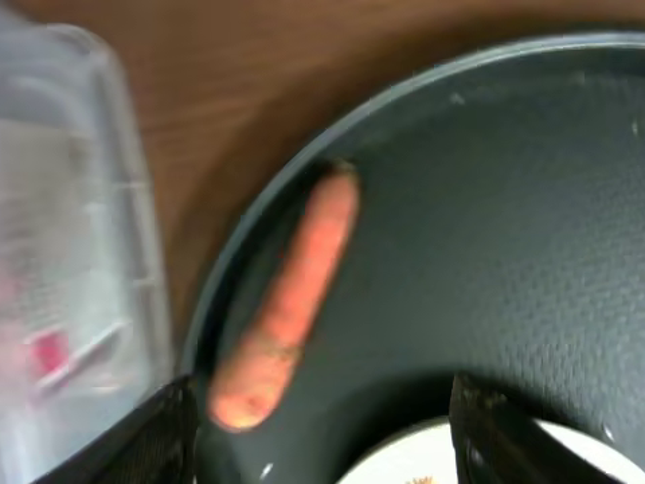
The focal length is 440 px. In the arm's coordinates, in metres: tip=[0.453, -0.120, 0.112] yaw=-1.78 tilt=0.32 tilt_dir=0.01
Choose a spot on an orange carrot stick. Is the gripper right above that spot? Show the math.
Orange carrot stick: at (293, 296)
Spot straight below the gripper: (343, 279)
Gap right in the picture ≈ -0.021 m
Gap up in the picture ≈ -0.002 m
Picture right, in the arm's axes = (cos(yaw), sin(yaw)) = (cos(-1.78), sin(-1.78)) = (-0.208, -0.978)
Picture up, in the arm's axes = (-sin(yaw), cos(yaw)) = (0.978, -0.208)
Move = gap right * picture right + gap up * picture up = -0.021 * (-0.208, -0.978) + (-0.002) * (0.978, -0.208) = (0.002, 0.021) m
New position = tip + move = (0.453, -0.120) + (0.002, 0.021) = (0.455, -0.099) m
Length of the move = sqrt(0.002^2 + 0.021^2) = 0.021 m
Lined up (within 0.02 m)? 0.021 >= 0.02, so no
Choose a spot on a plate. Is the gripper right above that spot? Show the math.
Plate: at (436, 455)
Spot straight below the gripper: (343, 279)
Gap right in the picture ≈ 0.046 m
Gap up in the picture ≈ -0.084 m
Picture right, in the arm's axes = (cos(yaw), sin(yaw)) = (cos(-1.78), sin(-1.78)) = (-0.208, -0.978)
Picture up, in the arm's axes = (-sin(yaw), cos(yaw)) = (0.978, -0.208)
Move = gap right * picture right + gap up * picture up = 0.046 * (-0.208, -0.978) + (-0.084) * (0.978, -0.208) = (-0.092, -0.028) m
New position = tip + move = (0.453, -0.120) + (-0.092, -0.028) = (0.361, -0.148) m
Length of the move = sqrt((-0.092)^2 + (-0.028)^2) = 0.096 m
Lined up (within 0.02 m)? 0.096 >= 0.02, so no
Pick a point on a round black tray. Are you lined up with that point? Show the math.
Round black tray: at (542, 202)
Spot straight below the gripper: (343, 279)
Gap right in the picture ≈ 0.091 m
Gap up in the picture ≈ 0.039 m
Picture right, in the arm's axes = (cos(yaw), sin(yaw)) = (cos(-1.78), sin(-1.78)) = (-0.208, -0.978)
Picture up, in the arm's axes = (-sin(yaw), cos(yaw)) = (0.978, -0.208)
Move = gap right * picture right + gap up * picture up = 0.091 * (-0.208, -0.978) + 0.039 * (0.978, -0.208) = (0.019, -0.097) m
New position = tip + move = (0.453, -0.120) + (0.019, -0.097) = (0.472, -0.217) m
Length of the move = sqrt(0.019^2 + (-0.097)^2) = 0.099 m
Lined up (within 0.02 m)? 0.099 >= 0.02, so no
